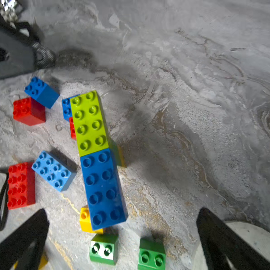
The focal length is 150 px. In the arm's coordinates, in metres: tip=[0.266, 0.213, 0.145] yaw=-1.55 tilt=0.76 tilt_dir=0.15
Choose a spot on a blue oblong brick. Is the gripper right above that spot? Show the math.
Blue oblong brick: pixel (103, 189)
Going straight down, the gripper lands at: (136, 197)
Gap right in the picture: about -0.027 m
Gap up in the picture: about 0.015 m
Picture right, in the arm's axes = (cos(yaw), sin(yaw)) = (cos(-1.55), sin(-1.55)) = (0.021, -1.000)
Picture up, in the arm's axes = (-sin(yaw), cos(yaw)) = (1.000, 0.021)
Move = gap right * picture right + gap up * picture up = -0.027 * (0.021, -1.000) + 0.015 * (1.000, 0.021) = (0.014, 0.027) m
Target = tip + move = (0.266, 0.213) + (0.014, 0.027) = (0.280, 0.240) m
Length of the move = sqrt(0.014^2 + 0.027^2) = 0.030 m
Lined up (within 0.02 m)? 0.030 >= 0.02, so no
